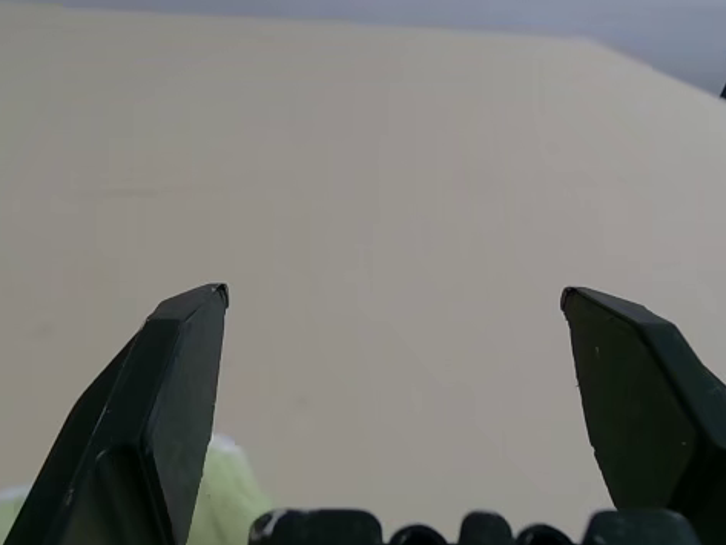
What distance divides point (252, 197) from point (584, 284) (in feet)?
0.80

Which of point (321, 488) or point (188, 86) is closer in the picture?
point (321, 488)

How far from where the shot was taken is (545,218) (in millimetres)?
487

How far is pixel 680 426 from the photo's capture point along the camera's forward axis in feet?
0.28

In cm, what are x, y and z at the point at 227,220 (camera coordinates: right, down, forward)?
(-9.3, -3.6, 41.9)

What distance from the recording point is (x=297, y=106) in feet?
2.07

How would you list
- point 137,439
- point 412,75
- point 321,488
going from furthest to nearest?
point 412,75
point 321,488
point 137,439

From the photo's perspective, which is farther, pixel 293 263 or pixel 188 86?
pixel 188 86

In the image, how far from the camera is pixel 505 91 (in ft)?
2.58

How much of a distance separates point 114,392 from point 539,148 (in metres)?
0.60

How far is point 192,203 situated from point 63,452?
1.223 feet

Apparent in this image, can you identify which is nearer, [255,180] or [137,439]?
[137,439]

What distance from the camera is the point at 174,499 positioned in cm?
8.6

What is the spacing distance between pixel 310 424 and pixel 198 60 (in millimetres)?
572

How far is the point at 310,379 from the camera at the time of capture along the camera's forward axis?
0.30 meters

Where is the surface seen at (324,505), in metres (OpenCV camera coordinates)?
(-0.015, 0.093, 0.241)

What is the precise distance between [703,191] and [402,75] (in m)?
0.38

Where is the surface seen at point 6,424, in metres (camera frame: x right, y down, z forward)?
(-0.149, 0.064, 0.251)

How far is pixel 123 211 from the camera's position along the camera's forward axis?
1.343ft

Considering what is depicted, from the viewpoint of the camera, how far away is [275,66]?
74.2cm

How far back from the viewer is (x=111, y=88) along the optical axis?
23.75 inches

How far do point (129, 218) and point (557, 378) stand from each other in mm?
287

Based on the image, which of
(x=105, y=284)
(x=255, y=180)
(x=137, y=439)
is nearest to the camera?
(x=137, y=439)
